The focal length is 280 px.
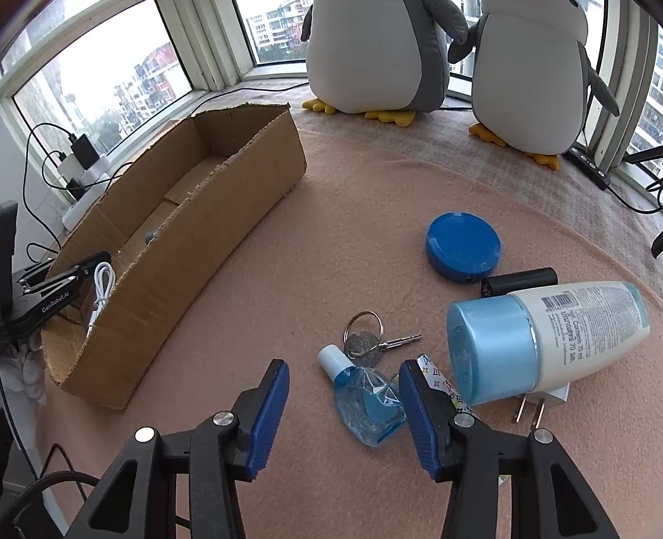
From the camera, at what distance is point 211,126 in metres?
0.259

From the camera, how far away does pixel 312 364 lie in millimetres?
147

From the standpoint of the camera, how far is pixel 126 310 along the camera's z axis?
0.129 meters

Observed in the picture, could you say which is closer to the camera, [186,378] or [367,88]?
[186,378]

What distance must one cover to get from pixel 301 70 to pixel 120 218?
0.399m

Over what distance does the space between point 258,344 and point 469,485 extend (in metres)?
0.139

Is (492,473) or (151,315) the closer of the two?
(492,473)

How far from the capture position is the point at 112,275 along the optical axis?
0.674 ft

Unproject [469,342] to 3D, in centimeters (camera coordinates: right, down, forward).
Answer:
(4.9, 2.5, 8.7)

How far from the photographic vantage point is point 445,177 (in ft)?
0.687

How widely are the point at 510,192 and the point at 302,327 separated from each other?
0.199 metres

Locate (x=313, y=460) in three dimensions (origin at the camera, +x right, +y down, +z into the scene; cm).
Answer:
(-1.0, 9.7, 11.8)

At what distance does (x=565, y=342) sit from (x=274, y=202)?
21.2 cm

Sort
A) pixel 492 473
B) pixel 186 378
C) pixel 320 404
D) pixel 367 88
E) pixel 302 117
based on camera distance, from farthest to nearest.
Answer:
pixel 302 117 → pixel 367 88 → pixel 186 378 → pixel 320 404 → pixel 492 473

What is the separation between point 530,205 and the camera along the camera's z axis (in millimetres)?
184

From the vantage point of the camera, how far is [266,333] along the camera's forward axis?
162 mm

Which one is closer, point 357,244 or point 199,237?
point 199,237

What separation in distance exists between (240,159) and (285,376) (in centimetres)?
13.4

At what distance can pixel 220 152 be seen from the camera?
11.28 inches

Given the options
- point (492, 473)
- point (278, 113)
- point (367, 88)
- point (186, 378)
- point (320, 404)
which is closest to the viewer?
point (492, 473)

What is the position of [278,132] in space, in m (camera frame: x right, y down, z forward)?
(-0.039, -0.099, 0.181)

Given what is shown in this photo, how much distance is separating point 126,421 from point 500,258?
0.294m

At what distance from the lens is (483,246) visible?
154 millimetres
